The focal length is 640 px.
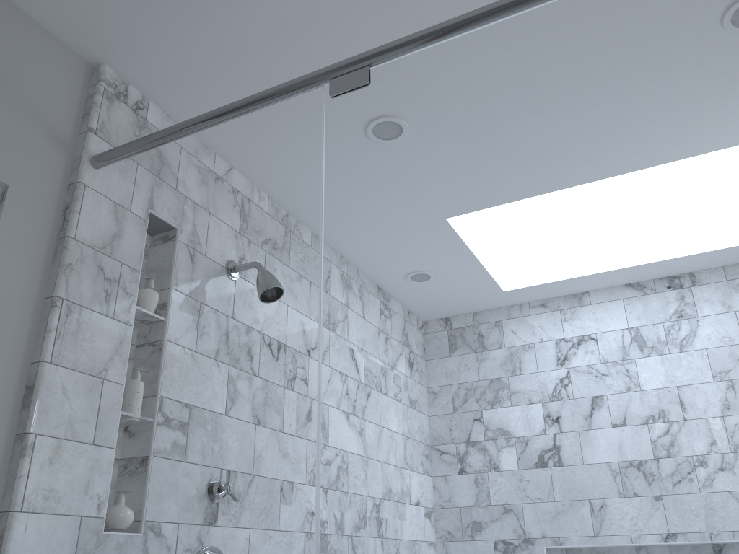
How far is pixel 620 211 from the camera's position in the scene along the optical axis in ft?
19.6

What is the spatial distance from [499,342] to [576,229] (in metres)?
1.31

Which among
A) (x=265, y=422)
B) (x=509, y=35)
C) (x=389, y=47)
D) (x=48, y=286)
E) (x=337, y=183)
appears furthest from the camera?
(x=337, y=183)

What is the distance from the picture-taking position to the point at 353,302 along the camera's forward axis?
585cm

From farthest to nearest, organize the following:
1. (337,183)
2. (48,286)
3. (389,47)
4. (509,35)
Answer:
(337,183)
(509,35)
(48,286)
(389,47)

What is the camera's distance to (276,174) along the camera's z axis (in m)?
5.89

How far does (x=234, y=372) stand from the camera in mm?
4913

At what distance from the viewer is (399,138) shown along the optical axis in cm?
563

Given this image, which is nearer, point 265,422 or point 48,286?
point 48,286

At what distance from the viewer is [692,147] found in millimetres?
5062

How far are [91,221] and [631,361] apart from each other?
4.69m

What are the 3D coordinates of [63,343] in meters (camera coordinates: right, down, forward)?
(-2.28, 0.49, 4.77)

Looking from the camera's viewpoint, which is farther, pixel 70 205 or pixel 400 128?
pixel 400 128

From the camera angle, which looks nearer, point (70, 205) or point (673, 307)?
point (70, 205)

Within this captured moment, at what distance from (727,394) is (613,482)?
44.4 inches

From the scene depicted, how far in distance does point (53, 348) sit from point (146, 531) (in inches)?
116

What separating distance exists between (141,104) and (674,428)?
15.1ft

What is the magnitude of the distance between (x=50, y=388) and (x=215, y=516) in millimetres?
3005

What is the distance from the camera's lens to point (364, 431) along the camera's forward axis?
516 centimetres

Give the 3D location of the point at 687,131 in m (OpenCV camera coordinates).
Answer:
(2.50, -1.14, 5.04)

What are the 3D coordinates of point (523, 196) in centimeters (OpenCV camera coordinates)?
(133, -70, 554)

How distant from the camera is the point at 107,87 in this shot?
1827 mm

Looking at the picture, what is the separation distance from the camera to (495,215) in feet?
8.71
